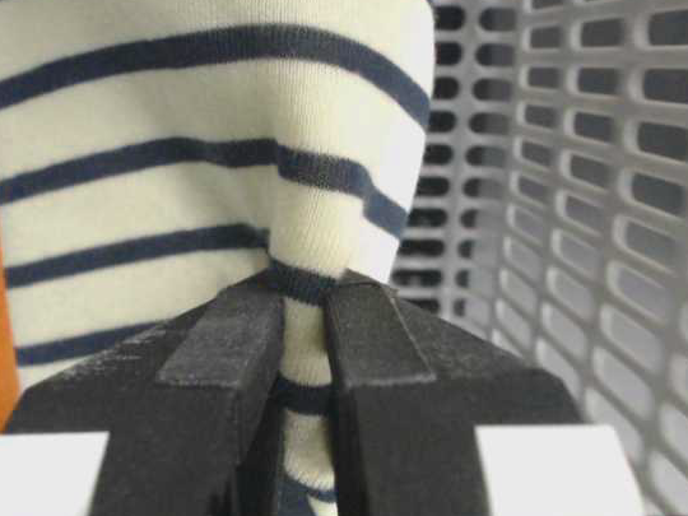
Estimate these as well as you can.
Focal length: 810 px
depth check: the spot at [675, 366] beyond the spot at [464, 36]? no
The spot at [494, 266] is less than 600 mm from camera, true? yes
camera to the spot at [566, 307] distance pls 295 mm
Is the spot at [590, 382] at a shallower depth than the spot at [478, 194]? yes
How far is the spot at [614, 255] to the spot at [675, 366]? 45 mm
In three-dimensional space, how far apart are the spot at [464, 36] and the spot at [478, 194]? 70 mm
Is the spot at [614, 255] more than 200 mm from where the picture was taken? yes
